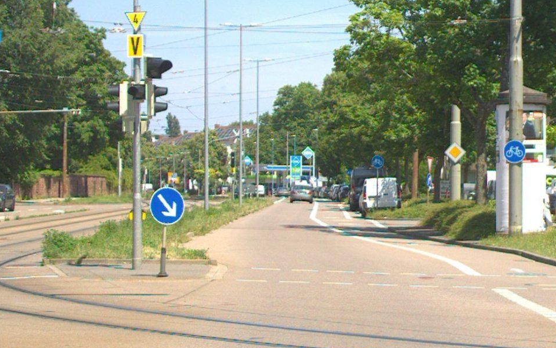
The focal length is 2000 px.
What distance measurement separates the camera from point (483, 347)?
729 inches

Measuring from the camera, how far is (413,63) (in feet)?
238

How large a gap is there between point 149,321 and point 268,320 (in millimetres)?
1276

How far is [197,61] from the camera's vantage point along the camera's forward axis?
34627 mm

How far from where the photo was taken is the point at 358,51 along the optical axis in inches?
2747

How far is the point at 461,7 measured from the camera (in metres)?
62.2

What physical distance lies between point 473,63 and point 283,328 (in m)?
39.9

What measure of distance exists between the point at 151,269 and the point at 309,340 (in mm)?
14027

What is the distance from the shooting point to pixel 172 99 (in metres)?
34.7

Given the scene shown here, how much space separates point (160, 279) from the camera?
30394 mm

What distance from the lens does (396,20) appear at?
2601 inches

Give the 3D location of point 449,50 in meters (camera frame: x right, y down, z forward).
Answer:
(5.24, -3.74, 60.81)

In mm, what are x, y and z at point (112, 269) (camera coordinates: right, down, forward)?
(-2709, 1547, 32903)

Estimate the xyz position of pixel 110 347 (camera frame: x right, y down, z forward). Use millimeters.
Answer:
(-1502, 1548, 18029)

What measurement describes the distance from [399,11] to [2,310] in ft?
142

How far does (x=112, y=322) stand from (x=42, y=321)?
0.73m

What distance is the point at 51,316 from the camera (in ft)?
72.3
